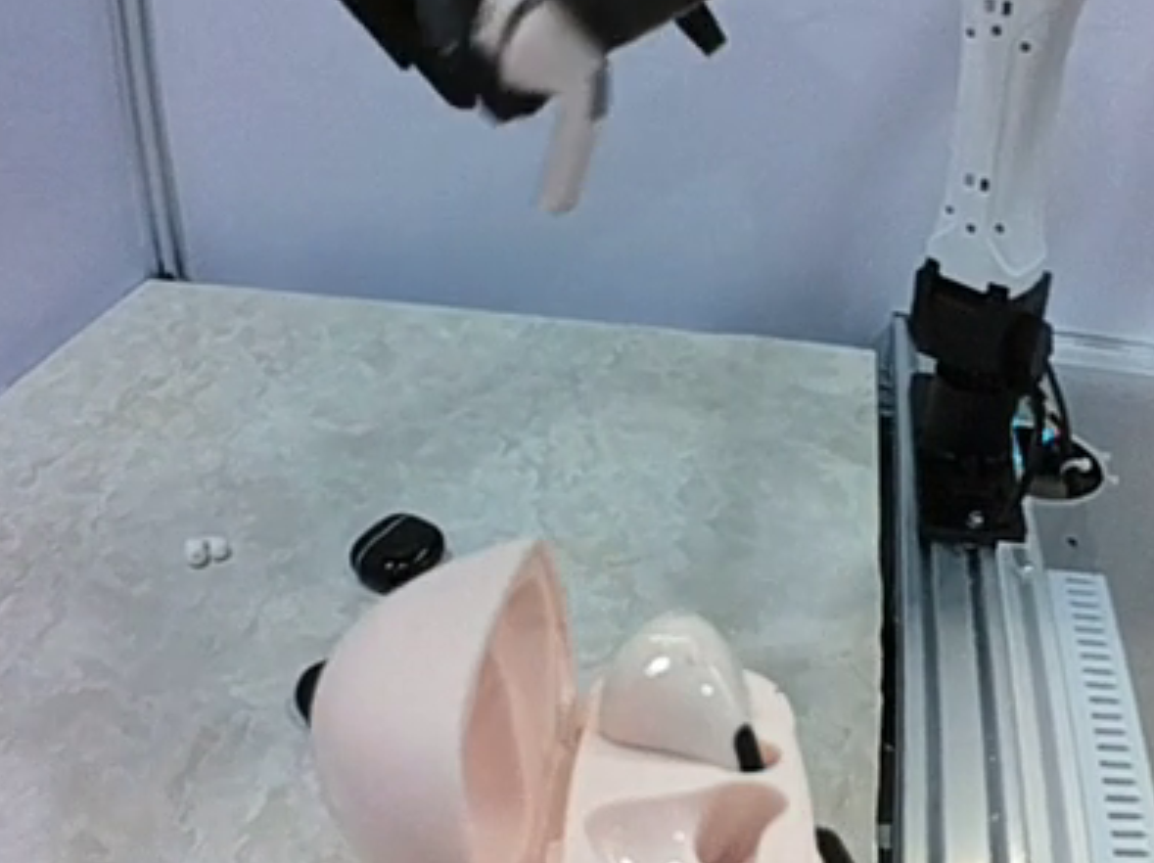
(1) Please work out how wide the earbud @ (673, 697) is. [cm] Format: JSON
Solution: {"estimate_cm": 1.2}
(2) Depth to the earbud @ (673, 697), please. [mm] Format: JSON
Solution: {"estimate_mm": 83}
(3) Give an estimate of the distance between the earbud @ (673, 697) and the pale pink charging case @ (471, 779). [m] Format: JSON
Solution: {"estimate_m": 0.023}
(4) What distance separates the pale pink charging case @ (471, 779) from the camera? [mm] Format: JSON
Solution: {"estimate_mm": 66}
